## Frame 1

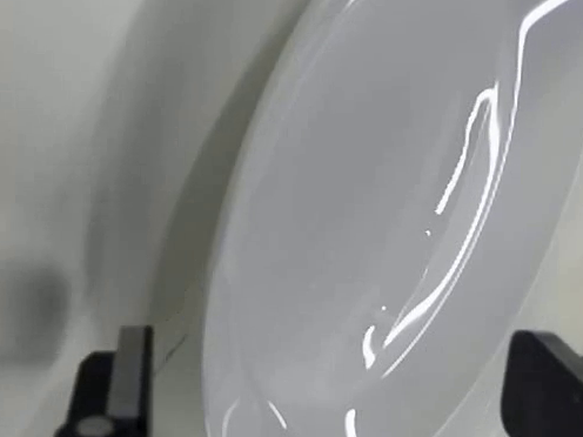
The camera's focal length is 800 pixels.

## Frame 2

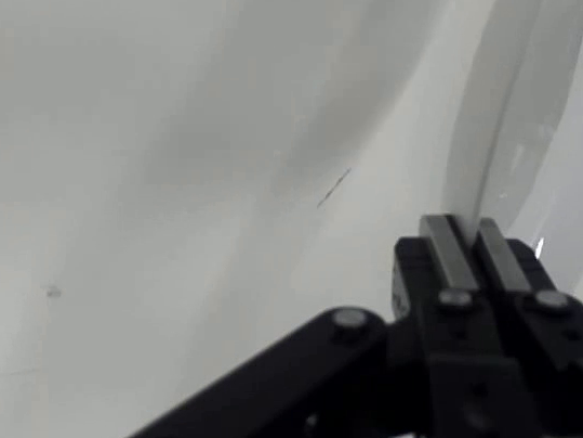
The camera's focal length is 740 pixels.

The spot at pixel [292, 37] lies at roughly 23.8cm from the camera.
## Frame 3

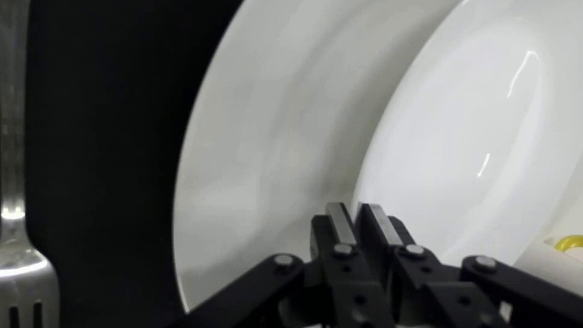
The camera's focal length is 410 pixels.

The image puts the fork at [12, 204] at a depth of 11.5cm.
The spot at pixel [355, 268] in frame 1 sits 23.6cm from the camera.
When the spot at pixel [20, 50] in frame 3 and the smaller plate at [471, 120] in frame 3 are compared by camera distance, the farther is the smaller plate at [471, 120] in frame 3.
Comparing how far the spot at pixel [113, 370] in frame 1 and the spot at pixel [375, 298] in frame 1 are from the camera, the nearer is the spot at pixel [113, 370] in frame 1.
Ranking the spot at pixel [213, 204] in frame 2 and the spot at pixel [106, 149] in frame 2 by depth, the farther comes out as the spot at pixel [213, 204] in frame 2.
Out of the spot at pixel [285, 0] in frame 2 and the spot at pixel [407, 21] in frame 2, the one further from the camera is the spot at pixel [407, 21] in frame 2.
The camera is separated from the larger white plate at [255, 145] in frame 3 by 15.2cm.
